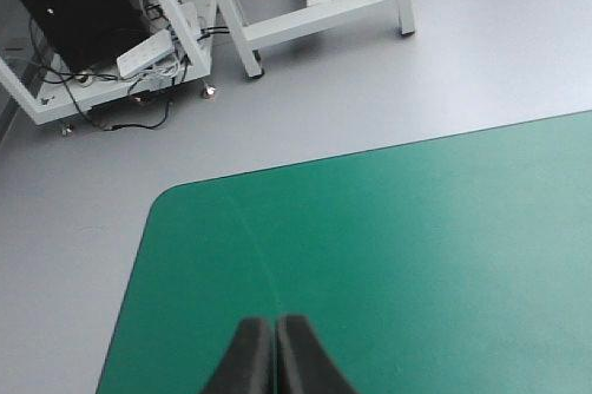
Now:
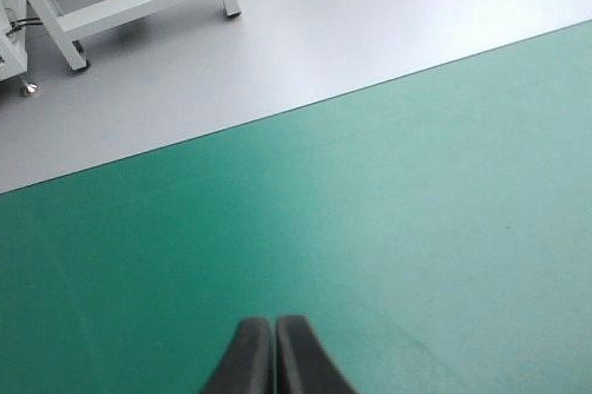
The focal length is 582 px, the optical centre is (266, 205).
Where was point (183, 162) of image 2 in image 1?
[374, 168]
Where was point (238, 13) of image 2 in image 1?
[413, 32]
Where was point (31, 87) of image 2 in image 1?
[210, 90]
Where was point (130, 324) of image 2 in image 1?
[317, 306]
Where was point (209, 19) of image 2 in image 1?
[382, 36]
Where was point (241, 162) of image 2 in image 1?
[431, 174]
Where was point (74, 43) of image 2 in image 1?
[254, 52]
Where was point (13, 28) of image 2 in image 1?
[203, 35]
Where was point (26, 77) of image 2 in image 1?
[208, 80]
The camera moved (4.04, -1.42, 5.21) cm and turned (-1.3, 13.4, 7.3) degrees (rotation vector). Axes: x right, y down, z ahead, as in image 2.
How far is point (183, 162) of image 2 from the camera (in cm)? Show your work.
In image 1: (374, 168)
Lens distortion: small
With the camera's turn undone = (374, 168) rotated by (1.3, -13.4, -7.3) degrees = (231, 151)
Disparity in x = 231 - 183 = 48 px
Pixels from centre = 231 - 266 = -35 px
Depth = (focal length · move right - pixels from centre · move ahead) / disparity = (582 · 4.04 - (-35) · 5.21) / 48 = (2351.28 - (-182.35)) / 48 = 2533.63 / 48 = 52.8 cm
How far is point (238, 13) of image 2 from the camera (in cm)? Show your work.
In image 1: (413, 32)
Lens distortion: small
With the camera's turn undone = (413, 32) rotated by (1.3, -13.4, -7.3) degrees = (251, 14)
Disparity in x = 251 - 238 = 13 px
Pixels from centre = 251 - 266 = -15 px
Depth = (focal length · move right - pixels from centre · move ahead) / disparity = (582 · 4.04 - (-15) · 5.21) / 13 = (2351.28 - (-78.15)) / 13 = 2429.43 / 13 = 186.9 cm
